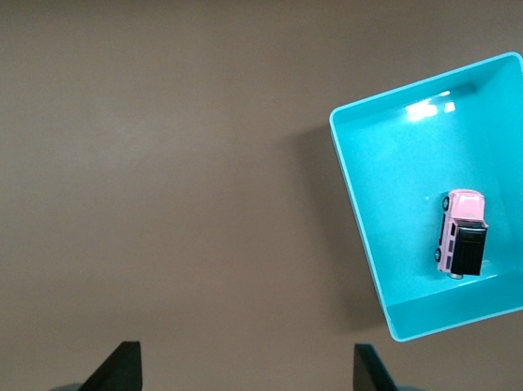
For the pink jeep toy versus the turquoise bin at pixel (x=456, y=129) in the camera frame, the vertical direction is down.
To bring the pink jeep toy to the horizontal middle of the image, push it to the left.
